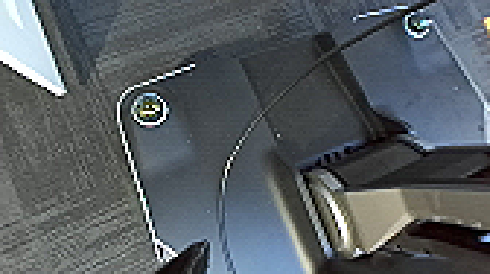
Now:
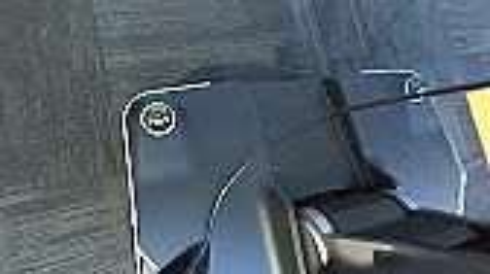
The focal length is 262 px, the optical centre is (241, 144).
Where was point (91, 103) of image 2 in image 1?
[95, 112]
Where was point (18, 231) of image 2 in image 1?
[56, 243]
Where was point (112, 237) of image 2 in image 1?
[141, 235]
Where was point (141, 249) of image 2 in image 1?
[158, 238]
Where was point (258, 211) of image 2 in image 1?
[267, 182]
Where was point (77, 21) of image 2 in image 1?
[64, 36]
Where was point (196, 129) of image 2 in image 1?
[190, 113]
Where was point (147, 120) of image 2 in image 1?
[139, 114]
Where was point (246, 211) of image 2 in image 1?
[254, 184]
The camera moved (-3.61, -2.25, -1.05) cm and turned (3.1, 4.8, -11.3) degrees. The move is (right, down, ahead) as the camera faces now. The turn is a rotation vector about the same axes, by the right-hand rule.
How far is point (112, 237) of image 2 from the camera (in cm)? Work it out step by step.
Match in image 1: (141, 235)
Lens distortion: small
Corrected for the turn = (141, 235) rotated by (-3.1, -4.8, 11.3) degrees = (94, 230)
Shift in x = 94 - 112 = -18 px
Pixels from centre = 94 - 241 = -147 px
Depth = (focal length × move right - pixels from centre × move ahead) / shift = (262 × (-3.61) - (-147) × (-1.05)) / (-18) = (-945.82 - 154.35) / (-18) = -1100.17 / (-18) = 61.1 cm
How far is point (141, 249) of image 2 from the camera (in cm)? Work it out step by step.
Match in image 1: (158, 238)
Lens distortion: small
Corrected for the turn = (158, 238) rotated by (-3.1, -4.8, 11.3) degrees = (112, 236)
Shift in x = 112 - 141 = -29 px
Pixels from centre = 112 - 241 = -129 px
Depth = (focal length × move right - pixels from centre × move ahead) / shift = (262 × (-3.61) - (-129) × (-1.05)) / (-29) = (-945.82 - 135.45) / (-29) = -1081.27 / (-29) = 37.3 cm
